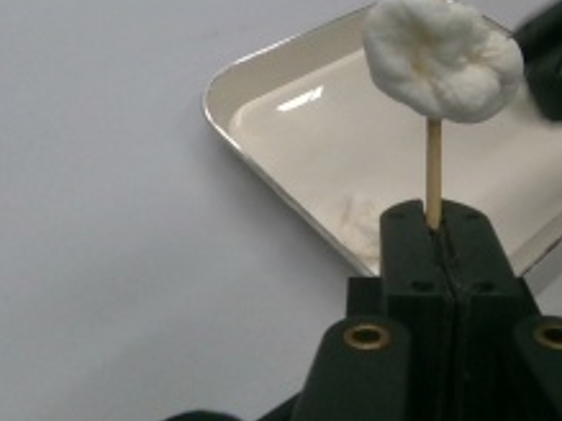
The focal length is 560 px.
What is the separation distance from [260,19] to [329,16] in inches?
1.48

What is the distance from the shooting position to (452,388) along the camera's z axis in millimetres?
76

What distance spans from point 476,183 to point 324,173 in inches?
2.45

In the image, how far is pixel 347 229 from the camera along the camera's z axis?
0.683 feet

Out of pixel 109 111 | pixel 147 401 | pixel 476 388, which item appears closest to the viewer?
pixel 476 388

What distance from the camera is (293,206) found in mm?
197

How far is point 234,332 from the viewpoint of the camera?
18.6 centimetres

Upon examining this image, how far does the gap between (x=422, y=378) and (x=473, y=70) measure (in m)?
0.050

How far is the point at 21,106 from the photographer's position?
0.263 metres

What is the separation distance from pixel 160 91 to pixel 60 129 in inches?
1.78

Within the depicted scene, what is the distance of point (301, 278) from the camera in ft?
0.649

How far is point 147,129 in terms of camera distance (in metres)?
0.251

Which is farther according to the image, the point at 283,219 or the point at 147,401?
the point at 283,219

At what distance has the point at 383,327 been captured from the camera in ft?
0.236

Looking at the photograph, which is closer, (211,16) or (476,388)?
(476,388)

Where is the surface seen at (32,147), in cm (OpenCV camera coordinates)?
(-9.9, -2.5, 24.6)

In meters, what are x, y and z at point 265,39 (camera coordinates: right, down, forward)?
(-0.007, -0.088, 0.292)
